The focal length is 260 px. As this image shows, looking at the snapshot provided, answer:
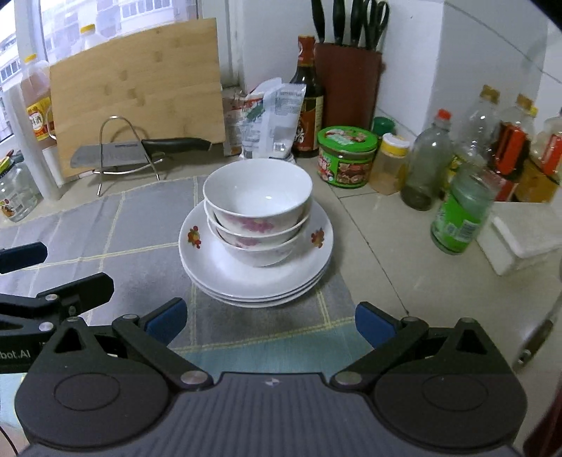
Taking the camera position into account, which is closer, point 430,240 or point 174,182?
point 430,240

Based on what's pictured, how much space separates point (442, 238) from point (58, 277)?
58.7 cm

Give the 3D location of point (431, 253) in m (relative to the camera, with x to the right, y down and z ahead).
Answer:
(0.235, 0.020, 0.334)

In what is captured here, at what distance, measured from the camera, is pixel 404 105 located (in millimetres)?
375

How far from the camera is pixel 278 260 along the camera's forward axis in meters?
0.28

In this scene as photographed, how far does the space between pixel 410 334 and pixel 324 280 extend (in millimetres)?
231

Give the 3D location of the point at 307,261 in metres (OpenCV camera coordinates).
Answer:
(0.040, 0.024, 0.296)

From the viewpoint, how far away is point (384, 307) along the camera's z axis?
28.1 cm

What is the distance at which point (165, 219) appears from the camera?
386mm

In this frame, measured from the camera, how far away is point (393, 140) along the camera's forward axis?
371mm

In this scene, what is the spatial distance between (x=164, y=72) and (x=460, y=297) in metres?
0.59

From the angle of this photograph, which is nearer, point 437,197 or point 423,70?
point 423,70

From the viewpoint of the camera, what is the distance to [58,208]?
426 millimetres

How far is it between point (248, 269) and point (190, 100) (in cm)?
32.6

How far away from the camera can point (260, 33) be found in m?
0.40

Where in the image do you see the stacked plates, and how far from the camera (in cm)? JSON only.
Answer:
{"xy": [256, 278], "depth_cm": 29.3}

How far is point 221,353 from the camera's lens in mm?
247

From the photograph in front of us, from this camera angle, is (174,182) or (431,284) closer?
(431,284)
